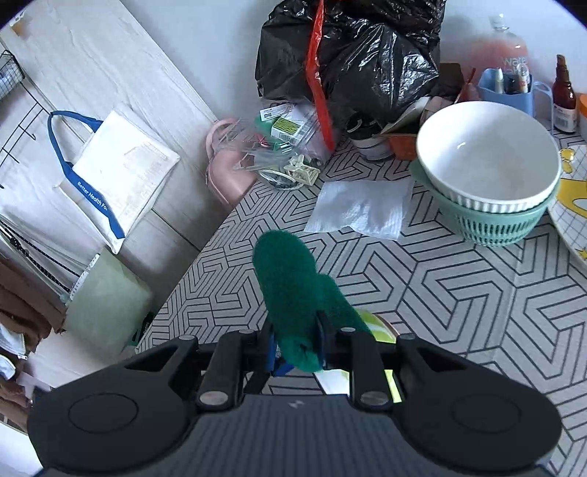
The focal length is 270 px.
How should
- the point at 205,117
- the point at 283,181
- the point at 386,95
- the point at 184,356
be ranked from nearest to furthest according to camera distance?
the point at 184,356
the point at 386,95
the point at 283,181
the point at 205,117

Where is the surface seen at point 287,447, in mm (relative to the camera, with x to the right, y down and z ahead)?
(-1, 36, 42)

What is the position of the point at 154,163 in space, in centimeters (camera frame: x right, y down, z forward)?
(-37.3, -24.0, 63.0)

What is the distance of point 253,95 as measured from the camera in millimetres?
664

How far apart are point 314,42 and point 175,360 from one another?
37.1 centimetres

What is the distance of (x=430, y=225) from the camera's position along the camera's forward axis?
0.926 ft

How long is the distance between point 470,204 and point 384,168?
220 millimetres

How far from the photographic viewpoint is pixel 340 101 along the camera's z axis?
0.33 m

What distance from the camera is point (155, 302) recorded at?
684mm

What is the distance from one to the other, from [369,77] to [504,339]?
31.5 cm

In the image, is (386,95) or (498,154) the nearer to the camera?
(498,154)

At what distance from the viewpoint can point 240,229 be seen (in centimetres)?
48.4

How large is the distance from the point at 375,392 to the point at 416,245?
253 mm

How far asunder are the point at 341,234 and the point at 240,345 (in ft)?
0.92

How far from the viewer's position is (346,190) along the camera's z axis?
38.0 cm

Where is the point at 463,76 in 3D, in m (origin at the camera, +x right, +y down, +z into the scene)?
(0.266, -0.280, 0.304)

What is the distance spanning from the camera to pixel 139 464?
0.03 meters

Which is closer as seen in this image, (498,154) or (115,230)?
(498,154)

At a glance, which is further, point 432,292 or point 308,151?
point 308,151

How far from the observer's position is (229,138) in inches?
22.95

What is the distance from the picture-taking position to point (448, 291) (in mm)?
231

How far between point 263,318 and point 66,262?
2.034 feet

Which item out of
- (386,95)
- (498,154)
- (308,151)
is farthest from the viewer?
(308,151)
